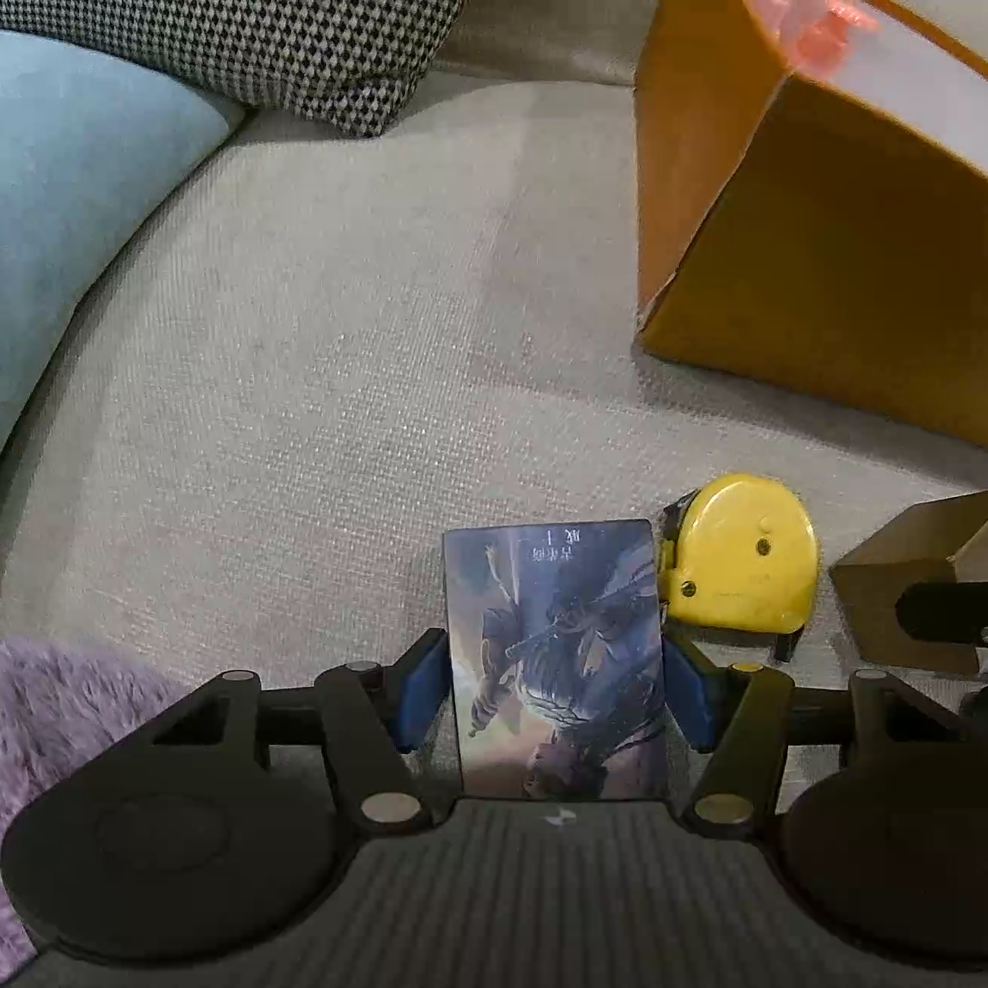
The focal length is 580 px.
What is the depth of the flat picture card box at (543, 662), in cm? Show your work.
True size ≈ 4.9 cm
Endpoints: (452, 667), (661, 657)
Apparent size = √((661 - 452)² + (667 - 657)²) = 209 px
Depth = focal length × true size / apparent size = 580 × 4.9 / 209 = 13.6 cm
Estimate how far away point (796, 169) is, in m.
0.111
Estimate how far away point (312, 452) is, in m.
0.170
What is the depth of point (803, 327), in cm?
17.3
